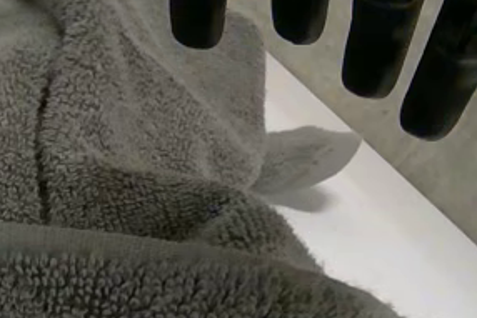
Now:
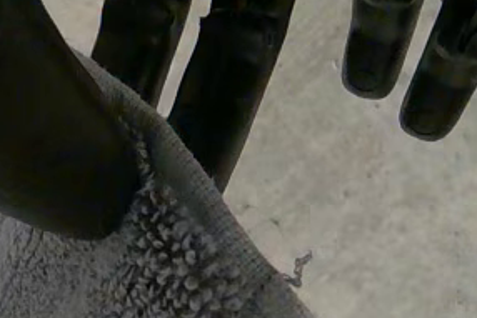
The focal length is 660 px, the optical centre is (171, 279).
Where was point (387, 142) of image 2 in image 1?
out of view
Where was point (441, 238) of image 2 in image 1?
out of view
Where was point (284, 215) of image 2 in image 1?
out of view
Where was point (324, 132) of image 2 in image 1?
out of view
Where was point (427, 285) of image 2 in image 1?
out of view
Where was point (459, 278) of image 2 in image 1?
out of view
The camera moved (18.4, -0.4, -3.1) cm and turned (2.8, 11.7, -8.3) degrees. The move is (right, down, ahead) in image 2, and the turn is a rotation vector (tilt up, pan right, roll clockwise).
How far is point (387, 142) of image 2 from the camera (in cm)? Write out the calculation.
In image 1: out of view, so can't triangulate
Depth by eye ≈ 64.0 cm
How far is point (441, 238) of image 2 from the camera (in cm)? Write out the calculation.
In image 1: out of view, so can't triangulate
Depth by eye ≈ 61.0 cm
